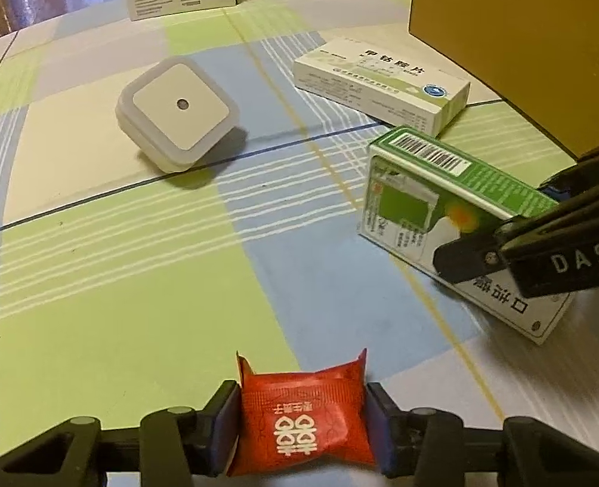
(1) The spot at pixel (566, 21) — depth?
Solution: approximately 0.252 m
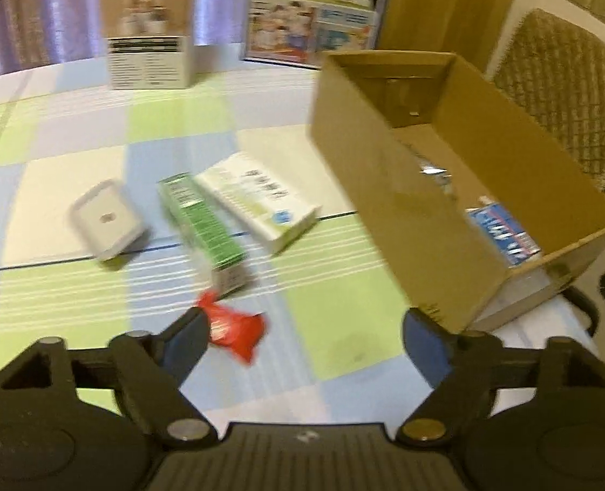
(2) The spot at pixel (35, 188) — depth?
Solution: approximately 0.413 m
